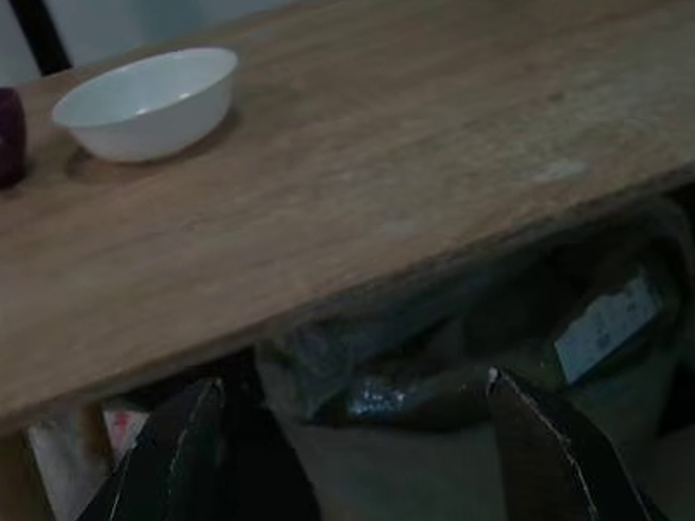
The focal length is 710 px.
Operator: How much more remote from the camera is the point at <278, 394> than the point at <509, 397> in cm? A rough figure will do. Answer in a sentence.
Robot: That's about 66 cm.
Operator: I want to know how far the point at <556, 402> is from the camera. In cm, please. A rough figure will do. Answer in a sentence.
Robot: That's 10 cm.
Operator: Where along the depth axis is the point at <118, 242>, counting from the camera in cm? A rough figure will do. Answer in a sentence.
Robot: The camera is 43 cm from the point at <118, 242>.
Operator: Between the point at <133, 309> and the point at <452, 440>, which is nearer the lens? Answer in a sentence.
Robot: The point at <133, 309> is the nearer one.
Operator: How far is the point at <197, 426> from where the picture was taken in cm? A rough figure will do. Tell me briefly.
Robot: Depth: 9 cm.
